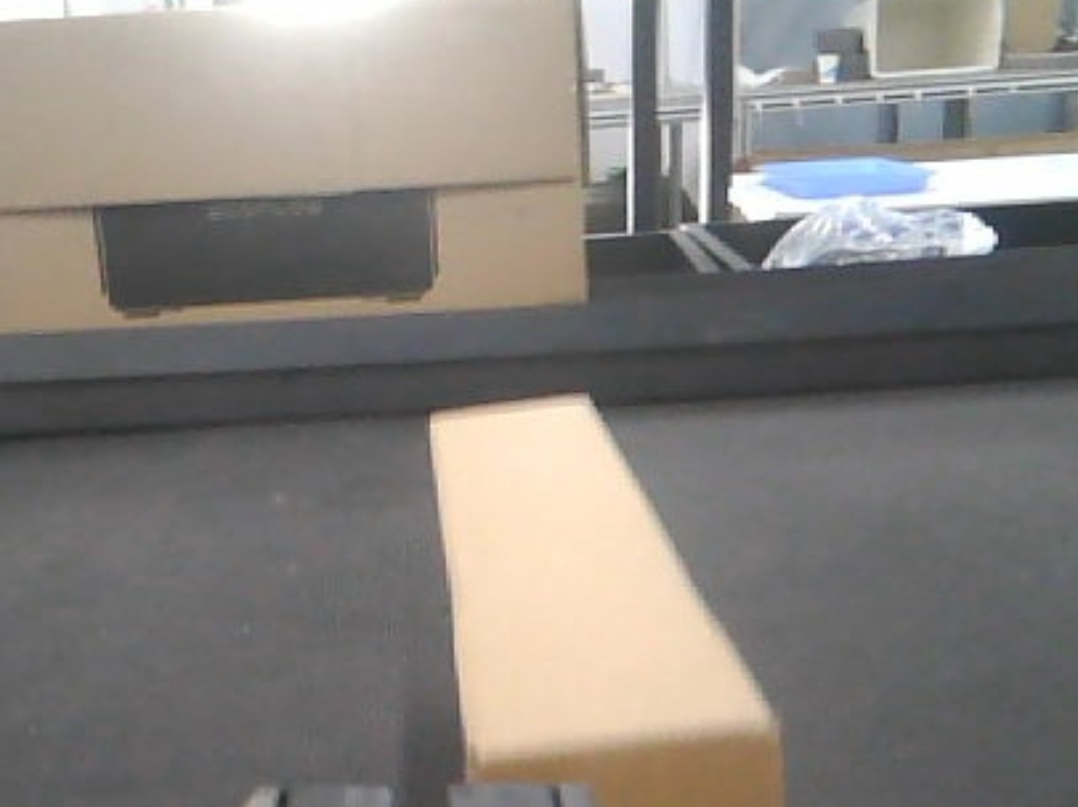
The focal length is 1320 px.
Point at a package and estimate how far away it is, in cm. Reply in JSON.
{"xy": [155, 168], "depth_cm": 95.2}
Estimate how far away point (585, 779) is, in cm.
23.3
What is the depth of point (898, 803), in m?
0.47
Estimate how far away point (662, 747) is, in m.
0.23
